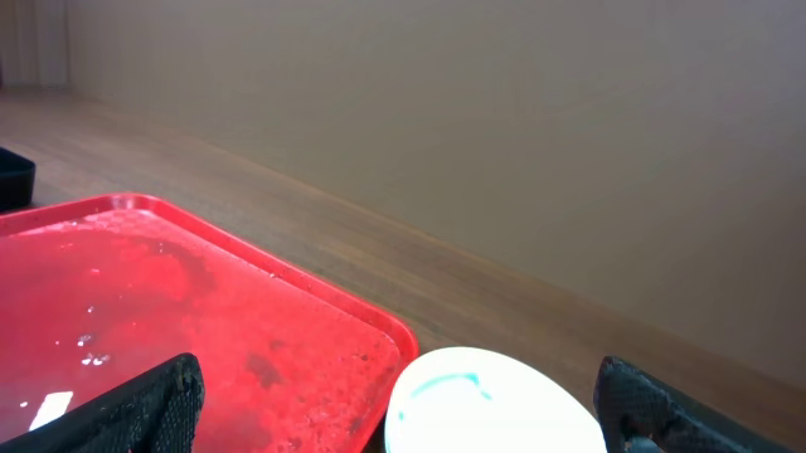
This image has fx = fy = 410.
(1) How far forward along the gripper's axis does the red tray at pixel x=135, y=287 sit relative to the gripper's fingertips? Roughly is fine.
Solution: 24 centimeters
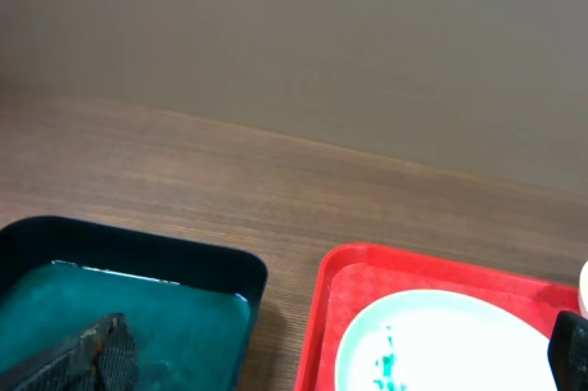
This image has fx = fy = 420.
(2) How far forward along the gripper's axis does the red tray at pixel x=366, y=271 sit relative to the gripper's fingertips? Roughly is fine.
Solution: 24 centimeters
